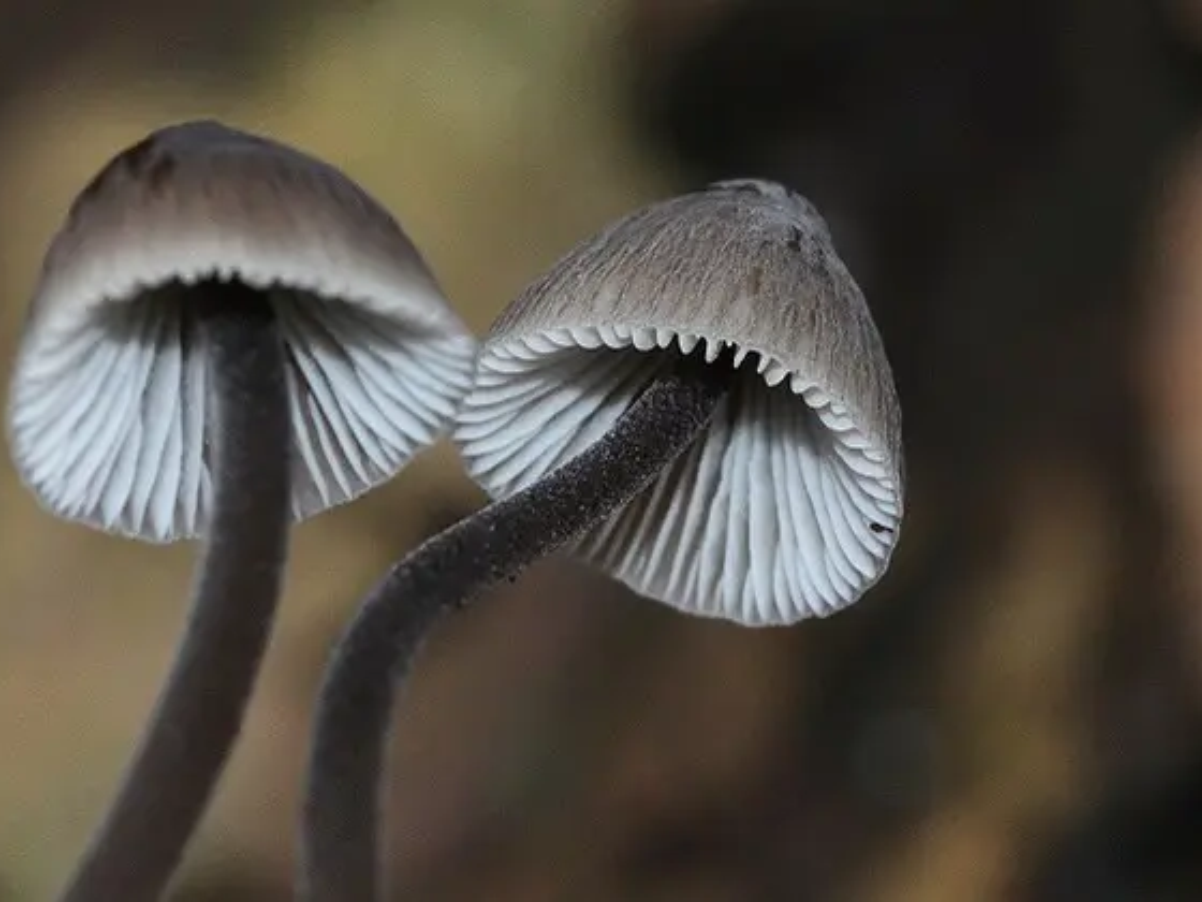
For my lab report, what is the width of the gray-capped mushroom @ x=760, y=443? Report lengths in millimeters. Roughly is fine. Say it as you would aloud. eighteen millimetres
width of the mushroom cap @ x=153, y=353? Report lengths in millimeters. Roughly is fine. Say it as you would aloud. sixteen millimetres
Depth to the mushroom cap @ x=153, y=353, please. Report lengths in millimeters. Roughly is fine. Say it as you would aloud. eighty-five millimetres
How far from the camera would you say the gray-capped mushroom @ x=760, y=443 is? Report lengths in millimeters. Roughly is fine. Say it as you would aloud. eighty-nine millimetres
